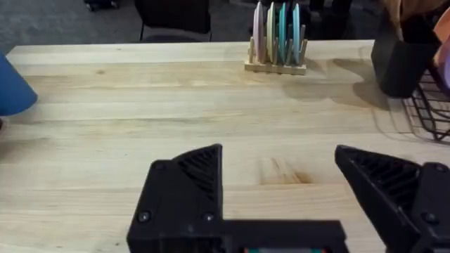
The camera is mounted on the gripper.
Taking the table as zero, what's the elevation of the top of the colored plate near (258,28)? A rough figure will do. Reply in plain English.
Its top is 12cm up.
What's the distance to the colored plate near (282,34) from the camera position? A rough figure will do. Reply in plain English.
I'd say 48cm.
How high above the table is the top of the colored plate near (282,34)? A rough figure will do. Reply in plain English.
It reaches 12cm.
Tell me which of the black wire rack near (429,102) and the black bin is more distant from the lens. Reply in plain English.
The black wire rack.
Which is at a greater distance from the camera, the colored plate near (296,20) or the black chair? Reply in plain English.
The black chair is farther.
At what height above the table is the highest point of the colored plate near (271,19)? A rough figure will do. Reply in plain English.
Its top is 12cm up.
